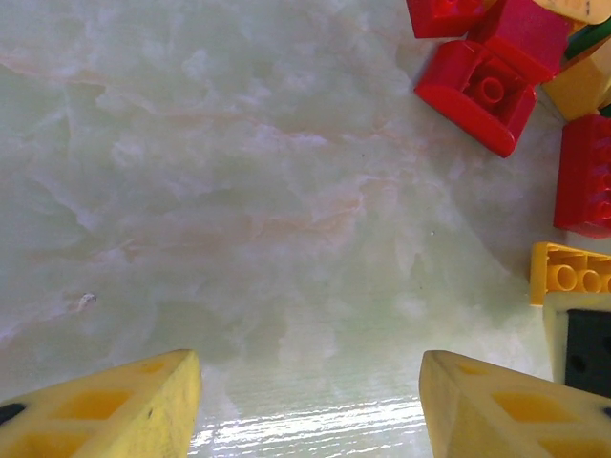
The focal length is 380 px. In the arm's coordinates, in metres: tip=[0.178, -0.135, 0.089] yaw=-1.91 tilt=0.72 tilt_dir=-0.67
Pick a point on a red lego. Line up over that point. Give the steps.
Red lego: pixel (468, 83)
Spot straight below the gripper: (263, 321)
Offset right in the image: about 0.095 m
Offset up in the image: about 0.116 m
Image right, in the arm's axes = (cos(yaw), sin(yaw)) = (cos(-1.91), sin(-1.91)) = (-0.333, -0.943)
Image up, in the arm's axes = (-sin(yaw), cos(yaw)) = (0.943, -0.333)
Move = offset right * image right + offset up * image up = 0.095 * (-0.333, -0.943) + 0.116 * (0.943, -0.333) = (0.078, -0.128) m
Target = tip + move = (0.178, -0.135) + (0.078, -0.128) = (0.256, -0.263) m
Length of the move = sqrt(0.078^2 + (-0.128)^2) = 0.150 m
Already lined up (within 0.02 m)? 0.150 >= 0.02, so no
